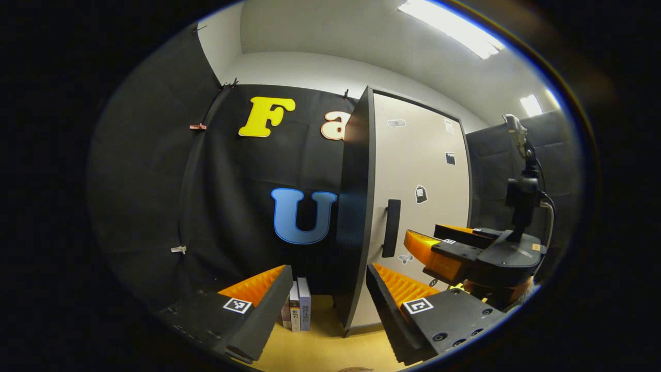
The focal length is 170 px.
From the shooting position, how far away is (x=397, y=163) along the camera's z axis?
389mm

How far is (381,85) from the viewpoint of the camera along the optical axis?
49.11 inches

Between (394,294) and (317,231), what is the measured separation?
729mm

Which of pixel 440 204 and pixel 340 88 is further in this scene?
pixel 340 88

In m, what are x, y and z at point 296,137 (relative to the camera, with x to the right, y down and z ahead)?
(-0.182, -0.319, 0.861)

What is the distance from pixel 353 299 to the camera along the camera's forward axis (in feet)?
1.138

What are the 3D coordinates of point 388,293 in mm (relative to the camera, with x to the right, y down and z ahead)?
(41, 83, 88)

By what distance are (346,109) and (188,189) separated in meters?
1.109

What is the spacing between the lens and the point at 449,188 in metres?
0.401

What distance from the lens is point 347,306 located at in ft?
1.245

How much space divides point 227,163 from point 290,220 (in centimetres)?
45.6

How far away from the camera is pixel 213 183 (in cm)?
66.6

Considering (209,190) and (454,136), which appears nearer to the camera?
(454,136)

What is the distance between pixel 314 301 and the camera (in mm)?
664

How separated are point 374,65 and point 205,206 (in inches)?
85.42

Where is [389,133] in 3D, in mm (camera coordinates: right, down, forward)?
(158, -164, 397)

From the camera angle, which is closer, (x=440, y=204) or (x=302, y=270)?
(x=440, y=204)

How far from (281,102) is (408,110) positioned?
2.574ft

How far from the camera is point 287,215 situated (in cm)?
76.8

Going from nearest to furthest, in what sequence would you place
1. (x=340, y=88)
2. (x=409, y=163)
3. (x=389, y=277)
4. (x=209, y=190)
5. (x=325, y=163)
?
(x=389, y=277)
(x=409, y=163)
(x=209, y=190)
(x=325, y=163)
(x=340, y=88)

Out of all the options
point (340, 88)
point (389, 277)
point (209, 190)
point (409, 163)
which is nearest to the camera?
point (389, 277)

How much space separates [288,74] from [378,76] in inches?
36.54

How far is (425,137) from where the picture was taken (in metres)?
0.409
